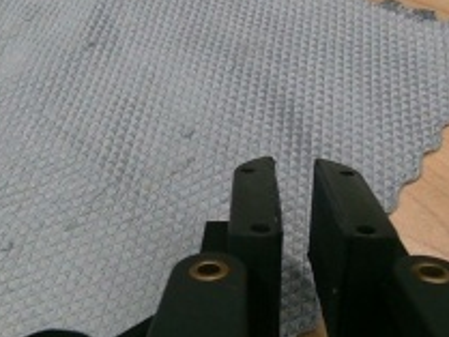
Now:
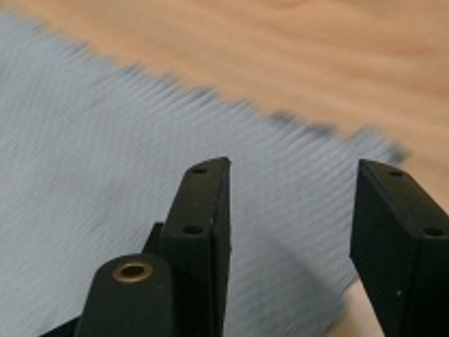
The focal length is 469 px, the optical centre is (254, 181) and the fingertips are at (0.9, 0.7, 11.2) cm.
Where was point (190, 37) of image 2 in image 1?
out of view
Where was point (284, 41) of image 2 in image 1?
out of view
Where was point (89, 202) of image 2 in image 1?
[224, 54]
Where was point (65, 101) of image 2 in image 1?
out of view
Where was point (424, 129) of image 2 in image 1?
out of view
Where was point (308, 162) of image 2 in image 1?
[414, 38]
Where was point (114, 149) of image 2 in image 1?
[245, 18]
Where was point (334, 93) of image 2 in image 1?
out of view
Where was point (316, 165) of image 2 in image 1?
[421, 42]
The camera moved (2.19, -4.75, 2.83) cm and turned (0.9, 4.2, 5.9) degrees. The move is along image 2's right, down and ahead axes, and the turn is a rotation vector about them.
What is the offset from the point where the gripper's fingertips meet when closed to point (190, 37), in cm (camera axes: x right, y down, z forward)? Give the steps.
Match in image 1: out of view, so can't triangulate
Depth ≈ 17.6 cm
Right of the camera = (x - centre x) · depth / focal length = (190 - 254) · 17.6 / 469 = -2.4 cm
Down from the camera = (y - centre y) · depth / focal length = (37 - 181) · 17.6 / 469 = -5.4 cm
Offset = (right, down, depth) - fingertips = (-2.4, -5.4, 17.6) - (0.9, 0.7, 11.2) = (-3.3, -6.1, 6.4) cm
Between the fingers? no
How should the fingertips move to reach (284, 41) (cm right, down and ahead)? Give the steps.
Match in image 1: out of view, so can't triangulate
Depth ≈ 17.3 cm
Right of the camera = (x - centre x) · depth / focal length = (284 - 254) · 17.3 / 469 = 1.1 cm
Down from the camera = (y - centre y) · depth / focal length = (41 - 181) · 17.3 / 469 = -5.2 cm
Offset = (right, down, depth) - fingertips = (1.1, -5.2, 17.3) - (0.9, 0.7, 11.2) = (0.2, -5.9, 6.1) cm
Between the fingers? no
